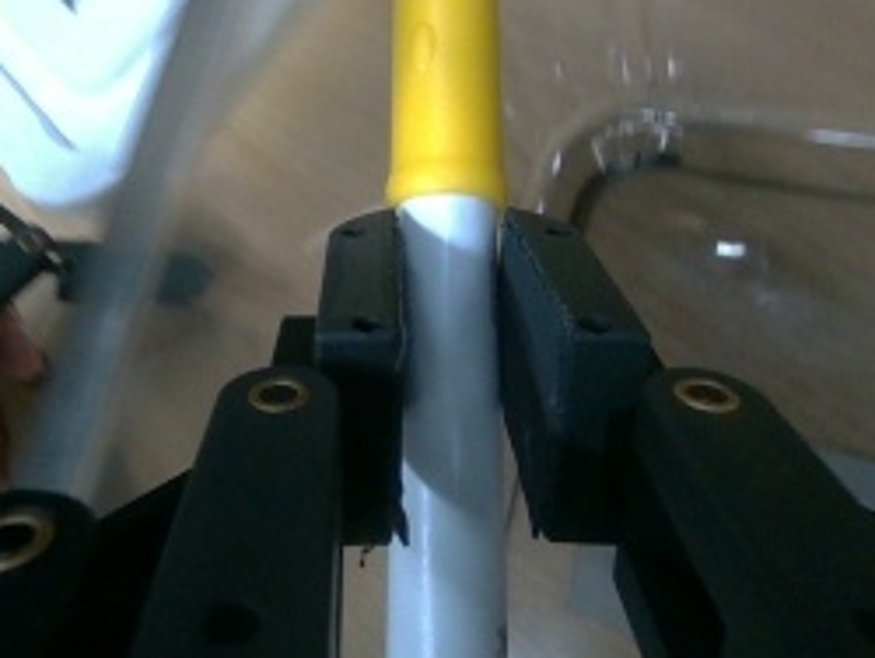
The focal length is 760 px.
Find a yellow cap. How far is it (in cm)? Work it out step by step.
Location: (446, 71)
Endpoints: (393, 64), (498, 64)
Span in the image = 498 - 393 = 105 px
Real span ≈ 1.8 cm
Distance = focal length * real span / span in the image = 760 * 1.8 / 105 = 13.0 cm
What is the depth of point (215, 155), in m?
0.25
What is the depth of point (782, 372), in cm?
17.5
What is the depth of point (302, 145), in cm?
23.8
